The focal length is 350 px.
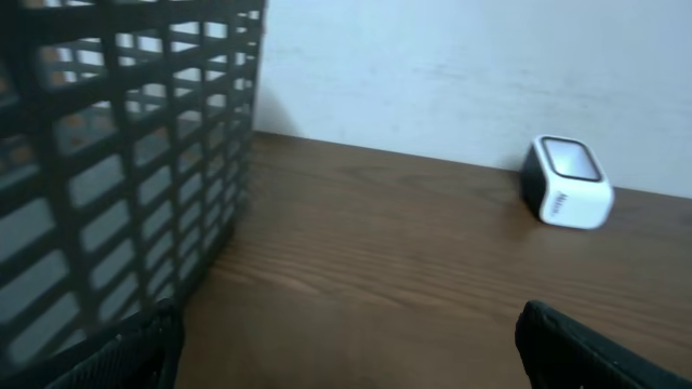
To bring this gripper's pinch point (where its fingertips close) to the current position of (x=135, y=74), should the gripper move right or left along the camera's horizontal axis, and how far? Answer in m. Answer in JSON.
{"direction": "left", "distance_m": 0.088}

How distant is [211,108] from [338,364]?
20.7 cm

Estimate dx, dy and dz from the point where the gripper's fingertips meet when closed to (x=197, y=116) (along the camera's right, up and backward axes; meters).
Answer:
(-0.091, 0.082, -0.118)

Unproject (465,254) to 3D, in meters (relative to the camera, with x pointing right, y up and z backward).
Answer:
(0.133, -0.067, -0.399)

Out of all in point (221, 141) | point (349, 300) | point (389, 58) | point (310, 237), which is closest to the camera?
point (221, 141)

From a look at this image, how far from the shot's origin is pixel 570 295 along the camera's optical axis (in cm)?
36.3

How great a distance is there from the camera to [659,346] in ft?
1.05

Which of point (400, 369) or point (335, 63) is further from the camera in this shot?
point (335, 63)

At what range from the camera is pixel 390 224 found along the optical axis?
433 mm

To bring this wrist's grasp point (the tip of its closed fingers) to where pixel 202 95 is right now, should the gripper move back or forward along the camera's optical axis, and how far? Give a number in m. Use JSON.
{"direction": "forward", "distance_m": 0.118}

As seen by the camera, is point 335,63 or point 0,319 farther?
point 335,63

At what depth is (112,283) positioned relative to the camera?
0.17m

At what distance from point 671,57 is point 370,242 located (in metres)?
0.52

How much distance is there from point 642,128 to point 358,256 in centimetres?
53.0

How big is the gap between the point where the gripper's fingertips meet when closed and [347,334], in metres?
0.21

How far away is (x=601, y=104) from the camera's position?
21.51 inches

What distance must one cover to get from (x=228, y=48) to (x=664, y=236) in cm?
60.5

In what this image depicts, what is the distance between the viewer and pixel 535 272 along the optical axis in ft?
1.27

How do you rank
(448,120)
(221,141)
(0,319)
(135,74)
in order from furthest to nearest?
(448,120) > (221,141) > (135,74) > (0,319)

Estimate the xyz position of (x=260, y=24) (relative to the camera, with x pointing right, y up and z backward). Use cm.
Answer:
(-6.9, 13.3, -27.1)

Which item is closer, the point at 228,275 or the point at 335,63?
the point at 228,275

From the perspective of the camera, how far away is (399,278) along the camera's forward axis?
1.164 feet

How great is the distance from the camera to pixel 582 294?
36.7 cm

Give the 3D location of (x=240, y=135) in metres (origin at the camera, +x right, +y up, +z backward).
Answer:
(-0.093, 0.052, -0.301)

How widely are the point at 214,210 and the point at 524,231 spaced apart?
1.244ft

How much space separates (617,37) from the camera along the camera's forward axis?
0.50 m

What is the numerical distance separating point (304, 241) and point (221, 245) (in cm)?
8.6
